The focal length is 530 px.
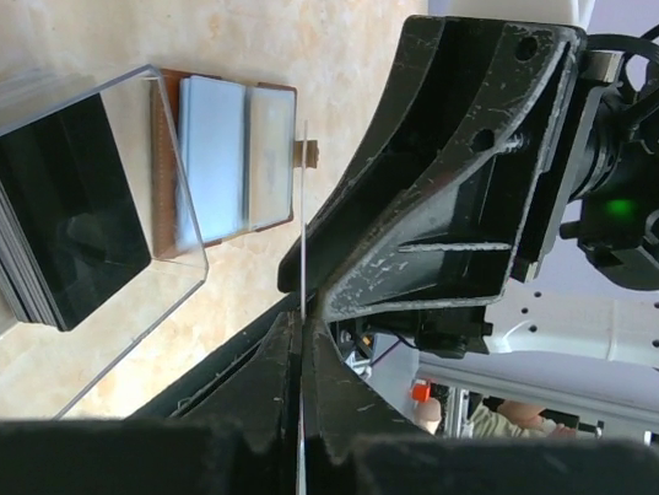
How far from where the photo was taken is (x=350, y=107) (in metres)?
0.534

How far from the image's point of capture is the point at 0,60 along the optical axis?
19.8 centimetres

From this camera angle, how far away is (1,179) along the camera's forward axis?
17.0 centimetres

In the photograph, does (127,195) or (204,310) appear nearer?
(127,195)

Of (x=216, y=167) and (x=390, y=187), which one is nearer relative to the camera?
(x=390, y=187)

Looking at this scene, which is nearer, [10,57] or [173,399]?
[10,57]

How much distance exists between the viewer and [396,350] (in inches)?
31.59

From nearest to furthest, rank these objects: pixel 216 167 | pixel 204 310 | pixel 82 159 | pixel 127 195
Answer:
pixel 82 159 < pixel 127 195 < pixel 216 167 < pixel 204 310

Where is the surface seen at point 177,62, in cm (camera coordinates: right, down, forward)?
(-8.5, -10.3, 29.1)

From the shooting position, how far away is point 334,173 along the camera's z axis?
520 mm

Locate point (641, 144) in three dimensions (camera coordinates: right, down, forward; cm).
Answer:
(14.3, -4.7, 25.1)

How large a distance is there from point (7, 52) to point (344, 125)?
0.358 metres

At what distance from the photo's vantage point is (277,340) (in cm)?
11.8

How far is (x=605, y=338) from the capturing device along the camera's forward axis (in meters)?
0.496

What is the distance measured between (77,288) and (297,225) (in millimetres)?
262

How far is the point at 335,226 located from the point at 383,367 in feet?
1.924

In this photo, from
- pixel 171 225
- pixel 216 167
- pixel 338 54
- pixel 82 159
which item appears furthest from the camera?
pixel 338 54

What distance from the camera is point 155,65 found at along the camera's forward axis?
276 millimetres

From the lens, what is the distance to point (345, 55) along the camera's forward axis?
50.9cm

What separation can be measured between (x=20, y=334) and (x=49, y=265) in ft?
0.165

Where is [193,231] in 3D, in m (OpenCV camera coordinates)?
(-0.081, -0.009, 0.309)

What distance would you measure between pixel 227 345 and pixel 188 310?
0.195 ft
